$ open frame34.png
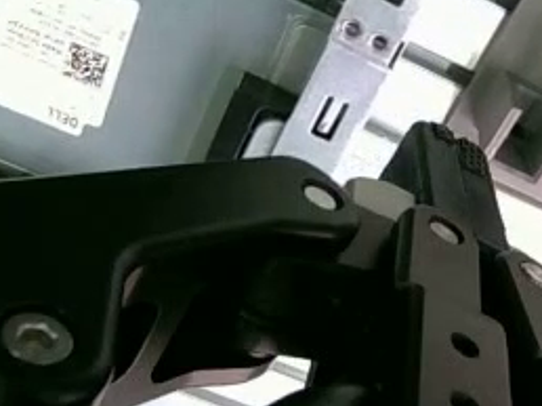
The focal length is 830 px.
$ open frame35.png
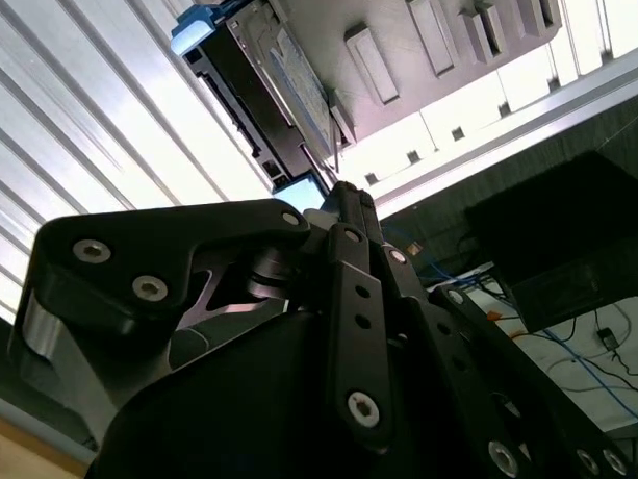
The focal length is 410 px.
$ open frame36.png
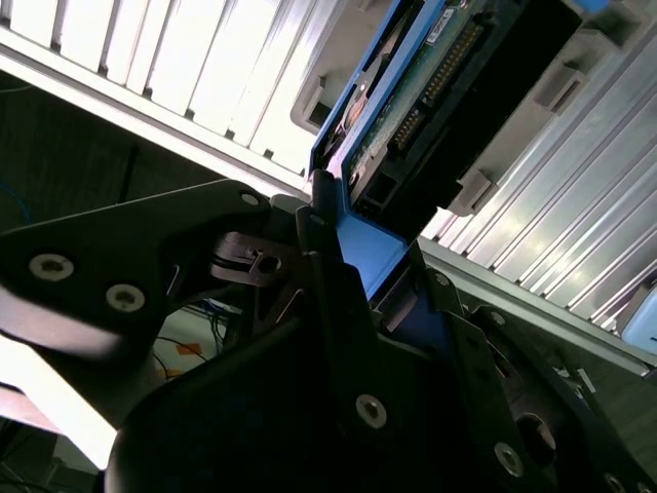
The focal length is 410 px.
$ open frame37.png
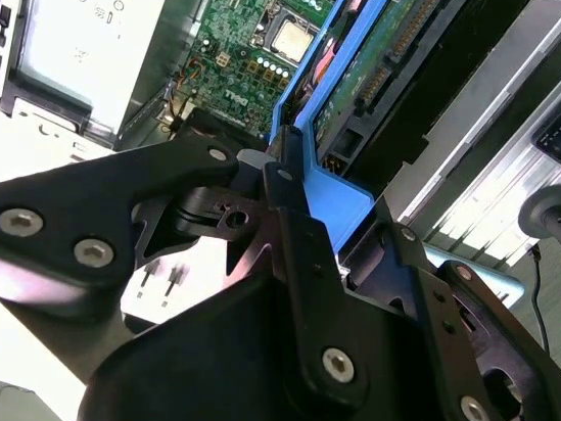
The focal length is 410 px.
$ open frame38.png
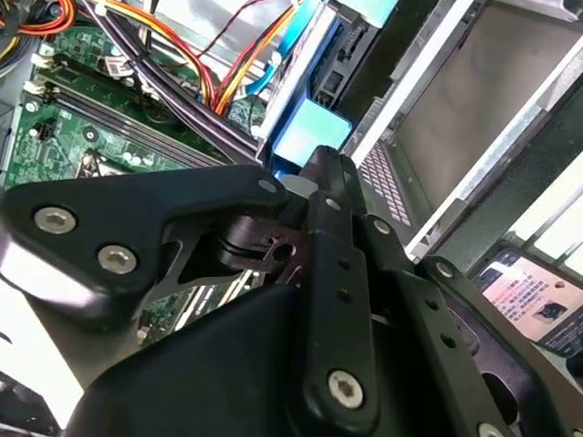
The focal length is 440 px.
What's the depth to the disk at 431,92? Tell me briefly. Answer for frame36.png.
Roughly 11.6 cm.
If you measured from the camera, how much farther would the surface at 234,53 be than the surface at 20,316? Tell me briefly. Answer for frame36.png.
About 28.3 cm.
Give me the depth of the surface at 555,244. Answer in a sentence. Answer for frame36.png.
It's roughly 44.3 cm from the lens.
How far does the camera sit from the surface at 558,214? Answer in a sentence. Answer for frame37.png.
I'd estimate 49.5 cm.
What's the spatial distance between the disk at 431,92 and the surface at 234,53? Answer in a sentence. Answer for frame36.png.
I get 28.2 cm.
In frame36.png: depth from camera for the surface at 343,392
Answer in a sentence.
That's 6.7 cm.
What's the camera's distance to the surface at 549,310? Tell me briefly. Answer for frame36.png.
Maybe 49.1 cm.
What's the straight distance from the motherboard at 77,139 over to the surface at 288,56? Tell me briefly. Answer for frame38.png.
19.1 cm or so.
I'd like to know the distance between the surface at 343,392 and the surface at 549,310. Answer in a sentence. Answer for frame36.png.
It's about 50.5 cm.
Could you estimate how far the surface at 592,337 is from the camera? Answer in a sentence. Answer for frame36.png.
I'd estimate 51.3 cm.
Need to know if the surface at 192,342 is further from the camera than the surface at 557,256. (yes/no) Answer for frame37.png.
no
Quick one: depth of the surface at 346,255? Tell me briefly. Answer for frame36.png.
Approximately 13.4 cm.
